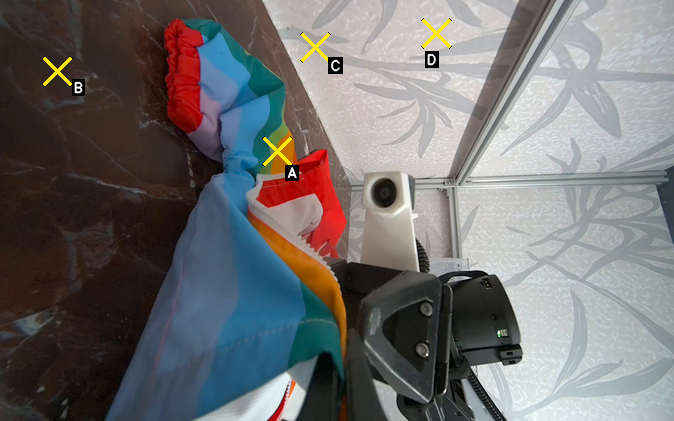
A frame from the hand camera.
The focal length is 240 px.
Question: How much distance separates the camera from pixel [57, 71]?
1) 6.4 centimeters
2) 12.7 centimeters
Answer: 2

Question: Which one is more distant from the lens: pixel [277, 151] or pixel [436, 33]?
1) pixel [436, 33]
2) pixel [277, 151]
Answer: 1

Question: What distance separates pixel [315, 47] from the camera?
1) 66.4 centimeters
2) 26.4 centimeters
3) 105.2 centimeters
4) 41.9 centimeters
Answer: 4

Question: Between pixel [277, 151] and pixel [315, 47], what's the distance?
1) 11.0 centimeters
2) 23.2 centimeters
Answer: 2

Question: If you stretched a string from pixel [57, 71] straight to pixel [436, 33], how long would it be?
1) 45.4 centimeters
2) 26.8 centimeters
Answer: 1

